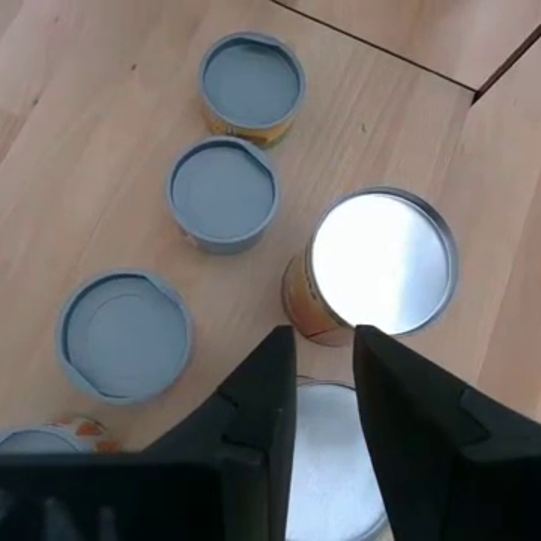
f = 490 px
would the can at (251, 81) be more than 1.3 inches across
yep
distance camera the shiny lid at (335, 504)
The camera is 19.2 centimeters from the shiny lid at (335, 504).
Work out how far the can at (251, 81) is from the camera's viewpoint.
Roughly 29.8 centimeters from the viewpoint.
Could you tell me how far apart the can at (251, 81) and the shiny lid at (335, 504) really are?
Straight line: 23.7 centimeters.
